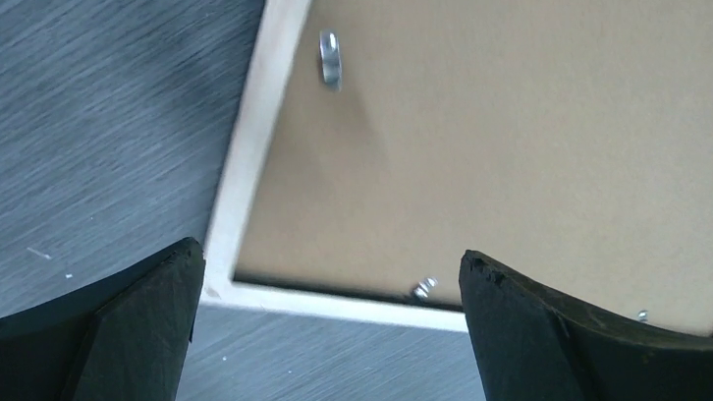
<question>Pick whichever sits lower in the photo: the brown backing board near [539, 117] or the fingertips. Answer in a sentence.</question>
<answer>The fingertips are lower in the photo.</answer>
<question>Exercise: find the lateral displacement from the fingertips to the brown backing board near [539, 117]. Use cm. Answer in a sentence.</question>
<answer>The arm's lateral step to align the jaws with the brown backing board near [539, 117] is 10.6 centimeters right.</answer>
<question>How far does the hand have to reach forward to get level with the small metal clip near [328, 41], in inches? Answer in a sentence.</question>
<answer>The axial distance from the jaws to the small metal clip near [328, 41] is 3.3 inches.</answer>
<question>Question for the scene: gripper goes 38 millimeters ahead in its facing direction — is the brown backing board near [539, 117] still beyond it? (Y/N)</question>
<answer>Y</answer>
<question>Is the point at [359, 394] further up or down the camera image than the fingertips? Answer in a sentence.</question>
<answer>In the camera image, the point at [359, 394] appears further down.</answer>
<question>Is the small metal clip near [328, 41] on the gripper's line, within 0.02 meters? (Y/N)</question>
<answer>N</answer>
